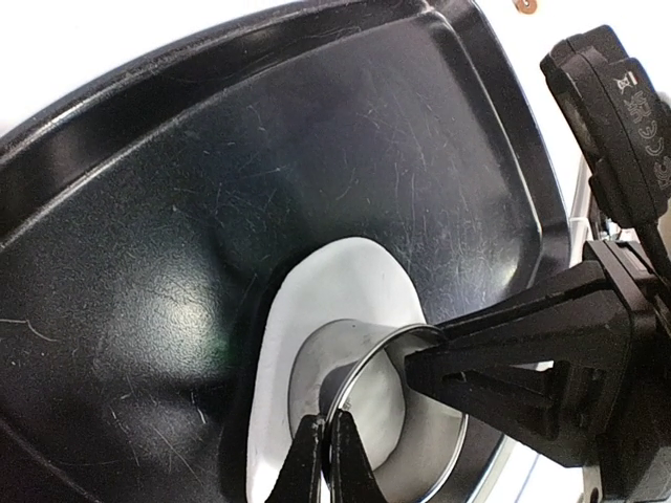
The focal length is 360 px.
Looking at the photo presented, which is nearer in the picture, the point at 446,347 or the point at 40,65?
the point at 40,65

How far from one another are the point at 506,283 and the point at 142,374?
219 millimetres

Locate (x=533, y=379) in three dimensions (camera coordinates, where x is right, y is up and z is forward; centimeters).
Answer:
(7.4, -4.7, 10.6)

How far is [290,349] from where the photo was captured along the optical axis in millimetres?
117

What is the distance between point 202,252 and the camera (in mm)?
106

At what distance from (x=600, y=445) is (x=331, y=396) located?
8.9cm

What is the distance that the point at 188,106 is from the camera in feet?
0.340

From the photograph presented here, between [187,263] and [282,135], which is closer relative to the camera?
[187,263]

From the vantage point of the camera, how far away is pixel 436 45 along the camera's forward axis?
0.639ft

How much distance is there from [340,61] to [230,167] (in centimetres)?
7.4

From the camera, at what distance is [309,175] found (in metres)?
0.131

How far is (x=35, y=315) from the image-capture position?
7.4cm

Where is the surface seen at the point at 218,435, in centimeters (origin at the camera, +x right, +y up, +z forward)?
(-3.5, -6.3, 10.3)

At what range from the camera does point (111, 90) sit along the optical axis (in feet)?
0.285

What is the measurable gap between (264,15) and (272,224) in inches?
3.29

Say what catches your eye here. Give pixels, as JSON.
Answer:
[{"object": "small steel ring", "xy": [316, 368]}]

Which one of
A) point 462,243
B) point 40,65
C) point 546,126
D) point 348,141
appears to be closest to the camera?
point 40,65

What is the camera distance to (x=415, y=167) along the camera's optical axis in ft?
0.550
